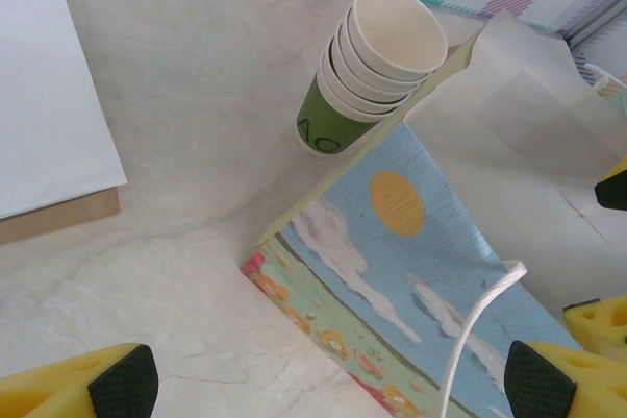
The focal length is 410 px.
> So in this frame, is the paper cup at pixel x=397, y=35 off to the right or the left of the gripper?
right
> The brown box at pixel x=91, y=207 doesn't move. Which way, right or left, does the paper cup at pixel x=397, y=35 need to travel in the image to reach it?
left
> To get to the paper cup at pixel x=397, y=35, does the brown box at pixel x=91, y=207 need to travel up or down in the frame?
up
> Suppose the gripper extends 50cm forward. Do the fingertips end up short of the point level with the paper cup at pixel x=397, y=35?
no
